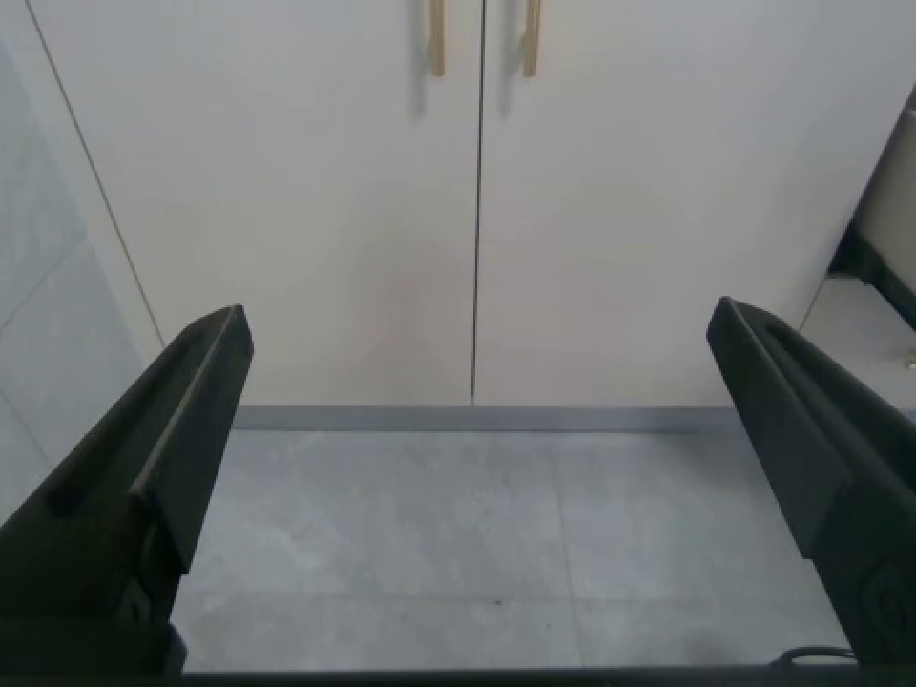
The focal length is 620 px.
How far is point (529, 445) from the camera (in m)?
1.010
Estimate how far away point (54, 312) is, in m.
0.655
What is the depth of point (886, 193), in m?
0.643
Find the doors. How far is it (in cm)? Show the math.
Location: (306, 191)
Endpoints: (109, 202), (476, 202)
Apparent size = 476 - 109 = 367 px
Real size ≈ 40.4 cm
Distance from the camera = focal length * real size / apparent size = 620 * 40.4 / 367 = 68.3 cm
